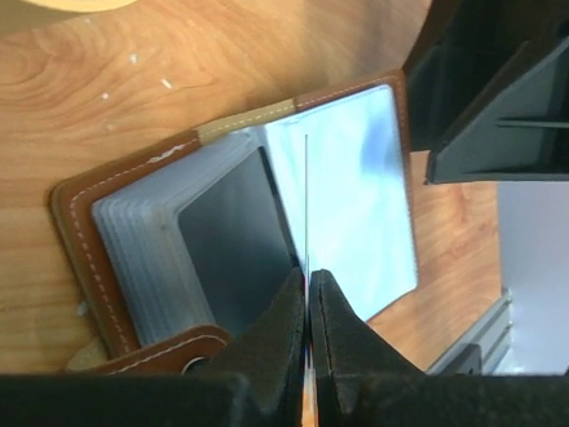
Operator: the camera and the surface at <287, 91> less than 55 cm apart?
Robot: yes
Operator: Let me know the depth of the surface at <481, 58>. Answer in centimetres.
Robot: Maybe 27.0 cm.
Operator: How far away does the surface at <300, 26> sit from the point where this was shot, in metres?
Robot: The surface at <300, 26> sits about 0.246 m away.
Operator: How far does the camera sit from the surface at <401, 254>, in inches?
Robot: Roughly 9.2 in from the viewpoint.
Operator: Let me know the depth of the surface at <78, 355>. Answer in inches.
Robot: The surface at <78, 355> sits about 5.6 in away.
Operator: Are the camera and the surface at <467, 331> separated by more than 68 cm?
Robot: no
